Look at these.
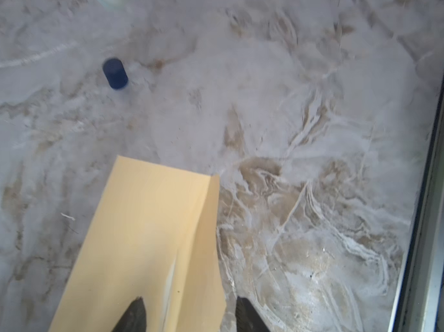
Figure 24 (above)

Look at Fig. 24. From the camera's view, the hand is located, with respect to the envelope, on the right.
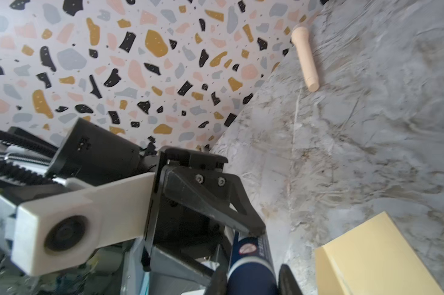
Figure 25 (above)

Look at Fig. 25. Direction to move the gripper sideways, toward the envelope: right.
